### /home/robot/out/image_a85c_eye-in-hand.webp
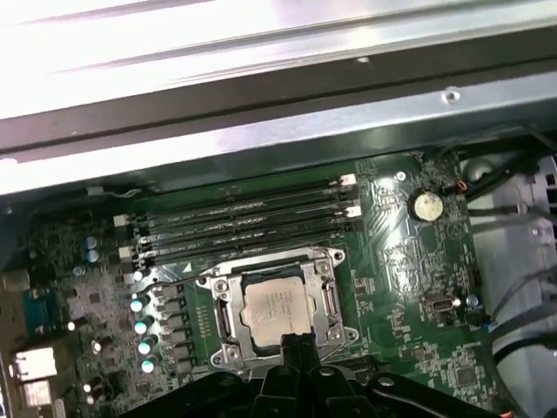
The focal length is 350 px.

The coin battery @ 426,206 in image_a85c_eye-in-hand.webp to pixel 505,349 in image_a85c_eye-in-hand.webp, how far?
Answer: 12.2 centimetres
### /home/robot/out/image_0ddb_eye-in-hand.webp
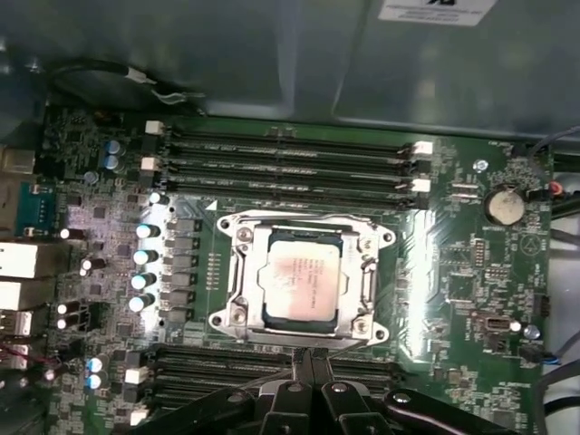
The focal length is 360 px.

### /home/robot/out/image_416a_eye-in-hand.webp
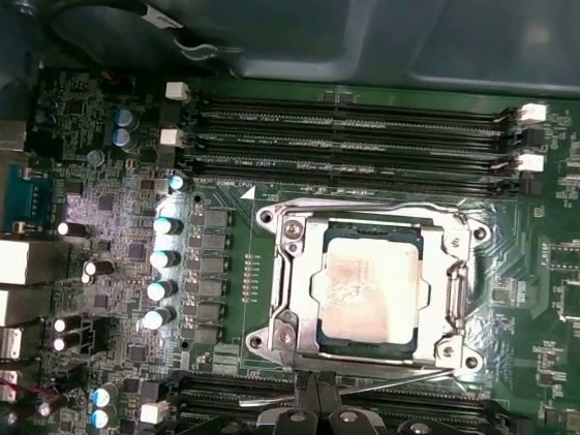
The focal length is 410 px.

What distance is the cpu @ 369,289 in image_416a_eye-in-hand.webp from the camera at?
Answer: 17.4 centimetres
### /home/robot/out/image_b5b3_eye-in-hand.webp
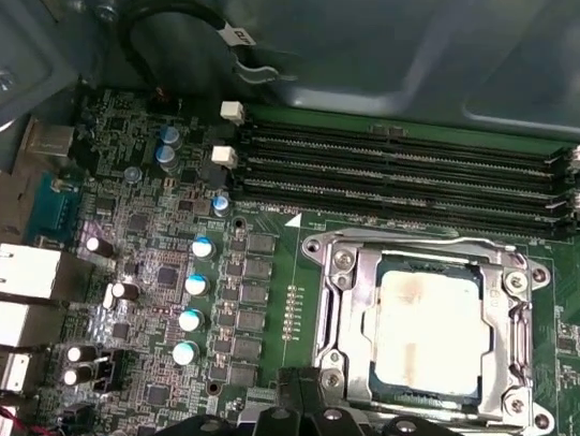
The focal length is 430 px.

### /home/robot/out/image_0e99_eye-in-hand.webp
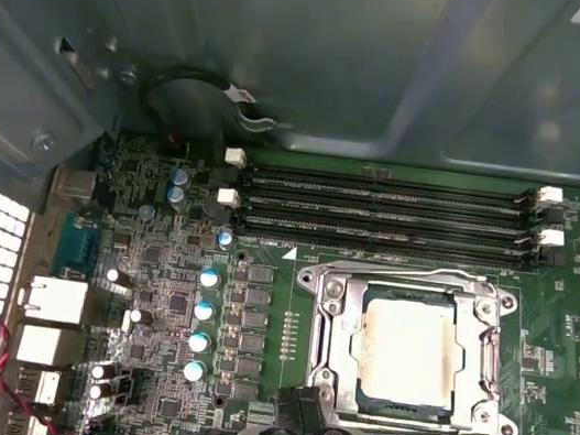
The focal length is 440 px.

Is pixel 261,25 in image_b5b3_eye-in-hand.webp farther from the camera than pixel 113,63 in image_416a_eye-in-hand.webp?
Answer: no
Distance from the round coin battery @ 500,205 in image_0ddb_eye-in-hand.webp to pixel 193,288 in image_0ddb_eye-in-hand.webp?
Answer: 18.5 centimetres
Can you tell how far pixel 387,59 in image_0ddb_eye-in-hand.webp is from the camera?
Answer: 13.7 centimetres
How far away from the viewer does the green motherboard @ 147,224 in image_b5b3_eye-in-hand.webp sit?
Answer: 18.1 centimetres
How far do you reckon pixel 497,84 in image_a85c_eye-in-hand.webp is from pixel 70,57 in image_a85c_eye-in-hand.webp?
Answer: 27.6 centimetres
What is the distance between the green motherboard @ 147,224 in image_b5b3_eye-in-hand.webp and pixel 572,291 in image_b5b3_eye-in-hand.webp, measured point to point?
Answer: 18.2 centimetres
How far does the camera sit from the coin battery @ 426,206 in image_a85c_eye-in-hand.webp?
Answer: 23.6 centimetres
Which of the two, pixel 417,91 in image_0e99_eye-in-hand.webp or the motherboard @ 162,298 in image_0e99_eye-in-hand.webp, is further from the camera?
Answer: the motherboard @ 162,298 in image_0e99_eye-in-hand.webp
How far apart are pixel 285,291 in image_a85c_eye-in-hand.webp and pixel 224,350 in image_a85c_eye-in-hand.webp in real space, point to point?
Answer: 5.8 centimetres
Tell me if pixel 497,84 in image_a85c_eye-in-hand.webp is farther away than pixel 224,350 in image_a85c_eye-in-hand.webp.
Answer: no
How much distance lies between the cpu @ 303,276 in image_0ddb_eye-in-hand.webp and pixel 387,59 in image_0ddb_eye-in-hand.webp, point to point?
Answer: 11.7 centimetres
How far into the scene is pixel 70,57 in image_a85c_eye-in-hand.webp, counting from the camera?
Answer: 25.0 centimetres
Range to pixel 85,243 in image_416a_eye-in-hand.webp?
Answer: 19.0 centimetres
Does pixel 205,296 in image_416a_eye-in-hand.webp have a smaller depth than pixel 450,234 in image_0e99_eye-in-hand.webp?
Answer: yes
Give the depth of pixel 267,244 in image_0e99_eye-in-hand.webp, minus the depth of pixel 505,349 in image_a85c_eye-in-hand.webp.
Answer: -3.6 centimetres
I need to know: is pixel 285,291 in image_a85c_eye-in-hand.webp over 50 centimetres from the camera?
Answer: no
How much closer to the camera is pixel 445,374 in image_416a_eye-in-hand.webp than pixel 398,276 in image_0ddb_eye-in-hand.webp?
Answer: 3.5 centimetres
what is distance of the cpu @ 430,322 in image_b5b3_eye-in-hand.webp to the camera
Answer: 16.7 centimetres
